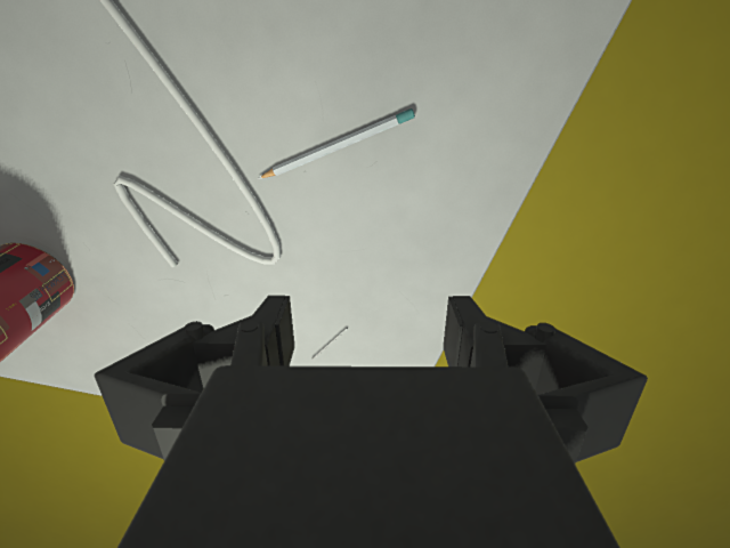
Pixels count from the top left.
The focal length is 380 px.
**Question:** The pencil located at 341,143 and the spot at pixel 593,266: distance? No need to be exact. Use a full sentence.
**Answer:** Going straight from the pencil located at 341,143 to the spot at pixel 593,266 covers 4 ft.

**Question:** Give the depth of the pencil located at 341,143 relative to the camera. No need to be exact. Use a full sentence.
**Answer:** The z-distance from the camera to the pencil located at 341,143 is 1 ft.

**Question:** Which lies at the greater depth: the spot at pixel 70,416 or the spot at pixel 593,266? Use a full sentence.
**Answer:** Between the spot at pixel 593,266 and the spot at pixel 70,416, the one that lies farther from the camera is the spot at pixel 70,416.

